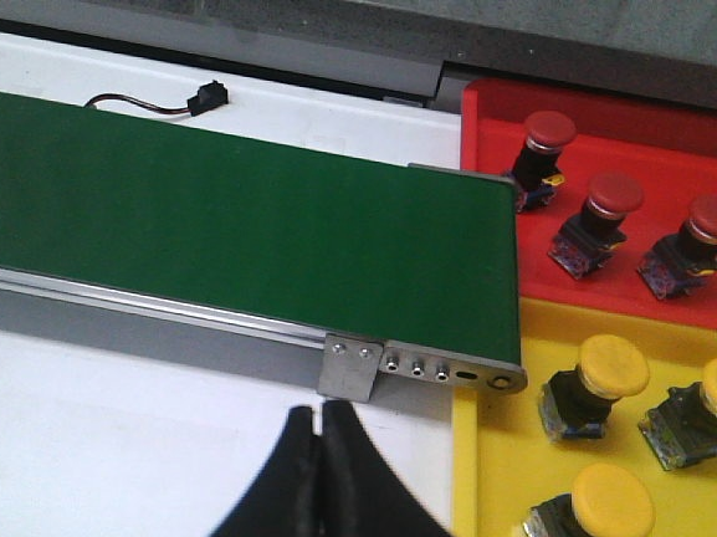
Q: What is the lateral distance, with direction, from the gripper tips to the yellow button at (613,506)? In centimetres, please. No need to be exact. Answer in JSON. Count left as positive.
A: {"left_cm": -13}
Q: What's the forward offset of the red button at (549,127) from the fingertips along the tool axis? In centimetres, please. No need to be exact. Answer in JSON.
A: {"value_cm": 38}
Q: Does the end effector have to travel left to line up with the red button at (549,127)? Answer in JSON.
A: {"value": false}
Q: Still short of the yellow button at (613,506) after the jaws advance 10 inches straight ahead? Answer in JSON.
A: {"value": false}
